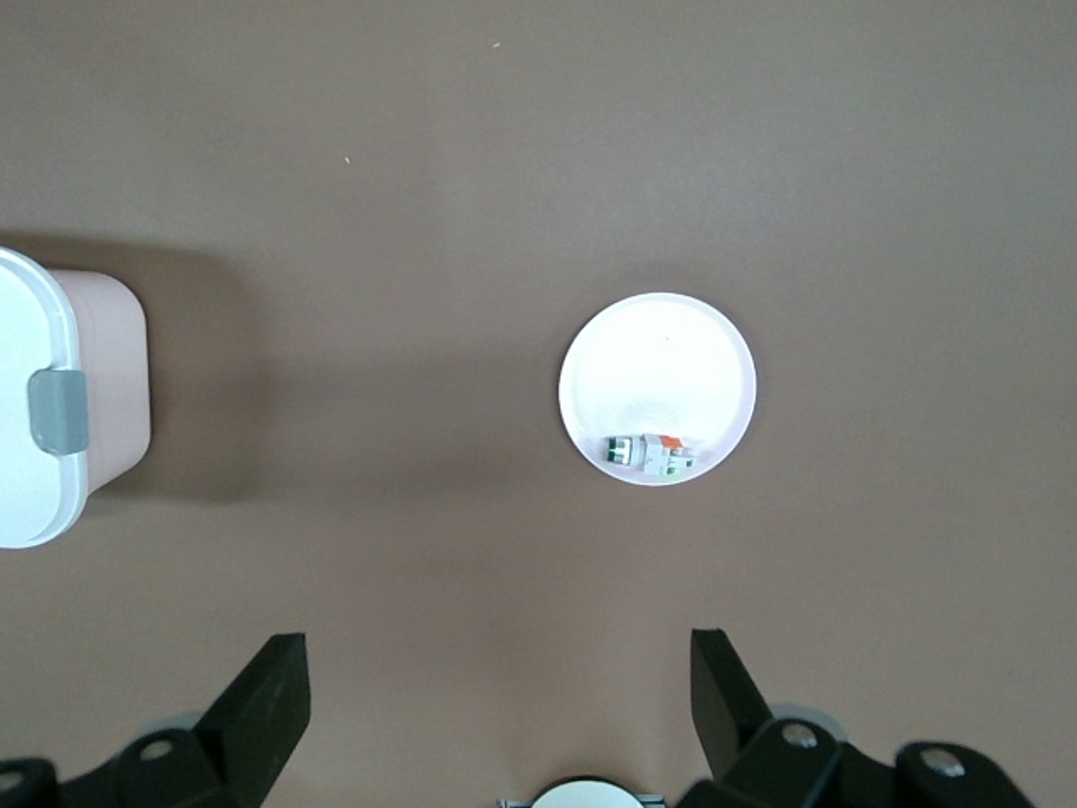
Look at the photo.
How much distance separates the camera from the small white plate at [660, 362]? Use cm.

62.1

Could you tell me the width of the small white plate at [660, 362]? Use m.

0.185

